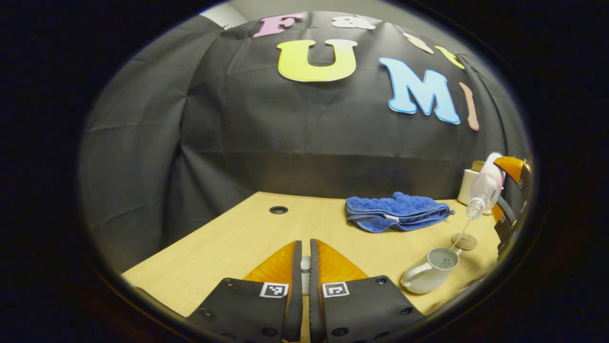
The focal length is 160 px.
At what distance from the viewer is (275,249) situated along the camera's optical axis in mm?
278

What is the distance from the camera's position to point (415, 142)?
469 millimetres

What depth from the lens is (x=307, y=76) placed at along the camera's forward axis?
0.478 m

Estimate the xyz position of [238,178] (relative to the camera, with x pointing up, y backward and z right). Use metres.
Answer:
(-0.019, -0.640, -0.298)

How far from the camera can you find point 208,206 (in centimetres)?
65.7

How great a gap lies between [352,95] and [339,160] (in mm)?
288

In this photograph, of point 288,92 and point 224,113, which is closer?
point 288,92

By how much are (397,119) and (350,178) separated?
1.069ft

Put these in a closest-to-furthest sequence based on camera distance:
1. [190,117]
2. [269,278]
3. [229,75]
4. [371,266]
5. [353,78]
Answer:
[269,278] → [371,266] → [353,78] → [229,75] → [190,117]

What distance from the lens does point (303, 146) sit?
1.803ft

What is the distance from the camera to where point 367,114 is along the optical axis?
489 mm

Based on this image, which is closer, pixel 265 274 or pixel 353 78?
pixel 265 274

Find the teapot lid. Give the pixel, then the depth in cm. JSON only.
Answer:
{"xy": [305, 263], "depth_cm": 9.6}

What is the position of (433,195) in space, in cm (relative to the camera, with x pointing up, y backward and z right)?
(-10.1, -48.6, 56.1)

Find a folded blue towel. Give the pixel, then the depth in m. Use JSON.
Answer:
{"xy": [397, 212], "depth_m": 0.378}

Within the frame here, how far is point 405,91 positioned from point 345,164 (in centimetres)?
44.4

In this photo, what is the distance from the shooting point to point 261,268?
85 millimetres

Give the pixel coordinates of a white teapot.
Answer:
(430, 275)

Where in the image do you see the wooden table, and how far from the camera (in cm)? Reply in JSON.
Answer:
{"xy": [247, 243], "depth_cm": 28.9}

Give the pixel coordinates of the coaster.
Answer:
(465, 241)

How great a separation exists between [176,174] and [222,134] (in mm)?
361

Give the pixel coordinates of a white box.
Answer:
(467, 186)

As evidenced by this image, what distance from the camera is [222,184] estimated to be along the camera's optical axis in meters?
0.642
